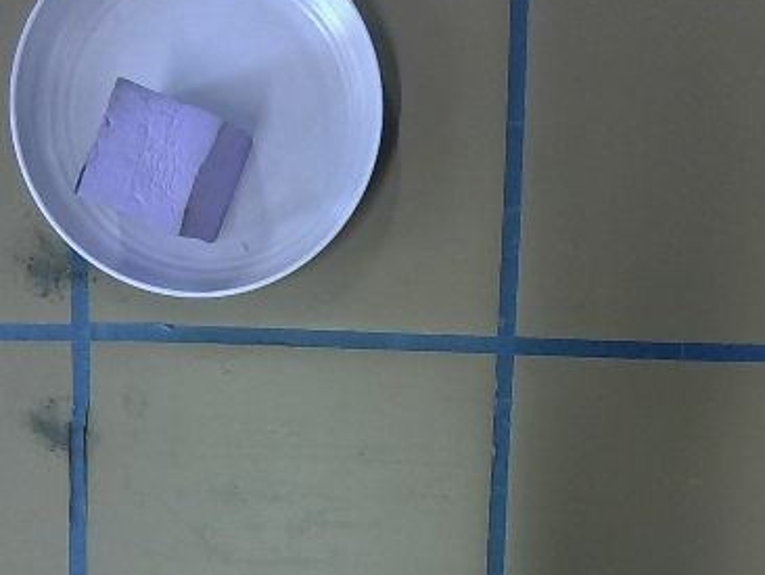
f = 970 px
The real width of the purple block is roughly 76 millimeters.
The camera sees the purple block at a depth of 475 millimeters.
